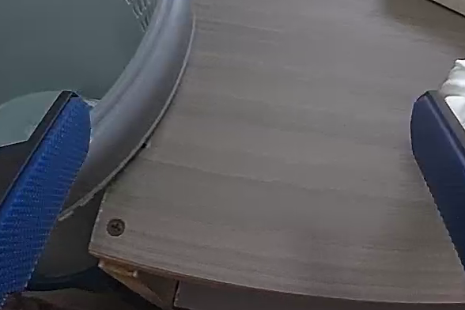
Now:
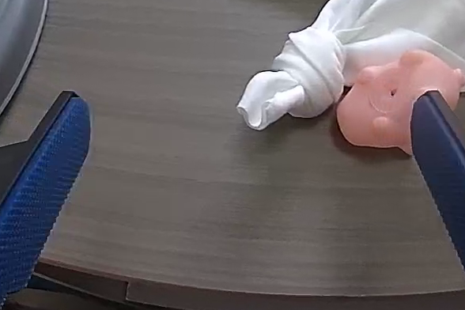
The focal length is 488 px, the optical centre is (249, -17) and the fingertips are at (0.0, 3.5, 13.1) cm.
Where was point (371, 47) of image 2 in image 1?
out of view
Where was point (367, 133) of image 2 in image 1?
out of view
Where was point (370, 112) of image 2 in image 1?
out of view
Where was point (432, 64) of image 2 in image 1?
out of view
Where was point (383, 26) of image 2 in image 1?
out of view
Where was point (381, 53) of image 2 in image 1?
out of view
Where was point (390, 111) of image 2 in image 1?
out of view
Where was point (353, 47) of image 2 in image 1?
out of view
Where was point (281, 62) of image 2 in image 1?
[453, 86]
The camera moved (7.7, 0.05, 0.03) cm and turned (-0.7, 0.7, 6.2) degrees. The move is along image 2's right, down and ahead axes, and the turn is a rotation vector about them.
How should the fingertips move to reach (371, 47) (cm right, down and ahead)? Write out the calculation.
In image 1: out of view, so can't triangulate
Depth by eye: about 20.0 cm
Right of the camera = (x - centre x) * depth / focal length = (371 - 249) * 20.0 / 488 = 5.0 cm
Down from the camera = (y - centre y) * depth / focal length = (47 - (-17)) * 20.0 / 488 = 2.6 cm
Offset = (right, down, depth) - fingertips = (5.0, 2.6, 20.0) - (0.0, 3.5, 13.1) = (5.0, -0.9, 6.9) cm
Between the fingers? no
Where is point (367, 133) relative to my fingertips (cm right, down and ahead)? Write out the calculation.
In image 1: out of view, so can't triangulate
Depth by eye: about 17.4 cm
Right of the camera: about 4.4 cm
Down from the camera: about 5.6 cm
Offset = (right, down, depth) - fingertips = (4.4, 5.6, 17.4) - (0.0, 3.5, 13.1) = (4.4, 2.1, 4.3) cm
Between the fingers? no
